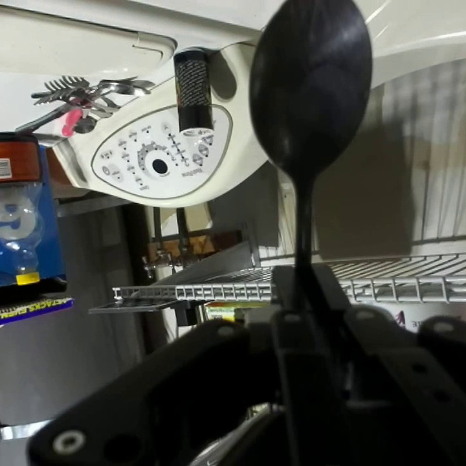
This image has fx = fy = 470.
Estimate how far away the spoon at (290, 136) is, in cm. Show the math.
Real span ≈ 3.2 cm
Edges: (256, 136), (353, 136)
Apparent span = 353 - 256 = 97 px
Distance = focal length * real span / apparent span = 470 * 3.2 / 97 = 15.5 cm
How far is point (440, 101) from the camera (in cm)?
73.4
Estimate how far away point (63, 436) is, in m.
0.085
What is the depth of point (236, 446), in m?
0.087
